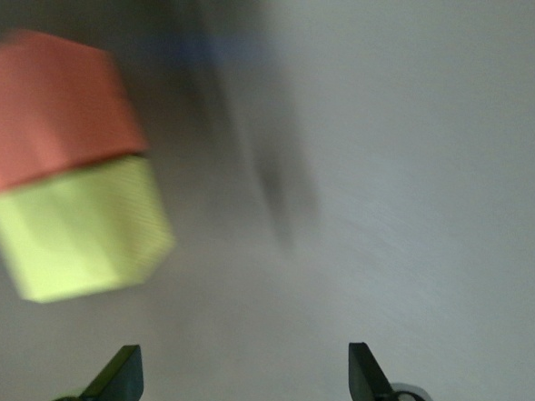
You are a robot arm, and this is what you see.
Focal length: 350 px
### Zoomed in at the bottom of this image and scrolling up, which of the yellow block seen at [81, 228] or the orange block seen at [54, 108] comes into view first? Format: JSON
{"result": "the yellow block"}

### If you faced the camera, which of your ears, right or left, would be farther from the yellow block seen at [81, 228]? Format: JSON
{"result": "left"}

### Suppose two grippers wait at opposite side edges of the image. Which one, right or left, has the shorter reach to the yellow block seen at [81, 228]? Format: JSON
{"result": "left"}

